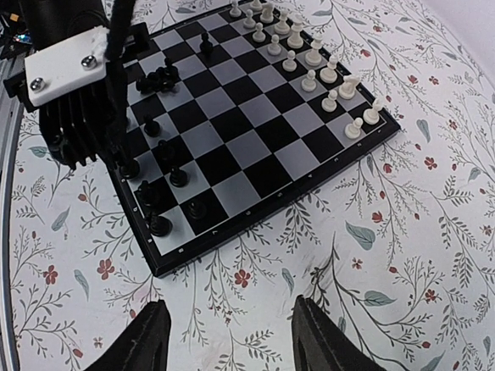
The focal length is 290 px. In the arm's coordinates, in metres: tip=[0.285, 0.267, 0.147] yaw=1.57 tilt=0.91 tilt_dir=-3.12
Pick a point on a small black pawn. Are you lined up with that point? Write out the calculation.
Small black pawn: at (196, 207)
Going straight down, the gripper lands at: (234, 306)
Error right in the image ~ -0.029 m
Error up in the image ~ 0.080 m
Image right, in the arm's axes = (cos(yaw), sin(yaw)) = (cos(1.57), sin(1.57)) = (0.001, 1.000)
Image up, in the arm's axes = (-sin(yaw), cos(yaw)) = (-1.000, 0.001)
Move = error right * image right + error up * image up = -0.029 * (0.001, 1.000) + 0.080 * (-1.000, 0.001) = (-0.080, -0.029) m
New position = tip + move = (0.285, 0.267) + (-0.080, -0.029) = (0.205, 0.238) m
Length of the move = sqrt((-0.080)**2 + (-0.029)**2) = 0.085 m
Lined up (within 0.02 m)? 0.085 >= 0.02, so no
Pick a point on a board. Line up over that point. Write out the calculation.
Board: at (254, 140)
Going straight down, the gripper lands at: (234, 306)
Error right in the image ~ 0.023 m
Error up in the image ~ 0.146 m
Image right, in the arm's axes = (cos(yaw), sin(yaw)) = (cos(1.57), sin(1.57)) = (0.001, 1.000)
Image up, in the arm's axes = (-sin(yaw), cos(yaw)) = (-1.000, 0.001)
Move = error right * image right + error up * image up = 0.023 * (0.001, 1.000) + 0.146 * (-1.000, 0.001) = (-0.146, 0.023) m
New position = tip + move = (0.285, 0.267) + (-0.146, 0.023) = (0.139, 0.290) m
Length of the move = sqrt((-0.146)**2 + 0.023**2) = 0.148 m
Lined up before the move (within 0.02 m)? 0.148 >= 0.02, so no
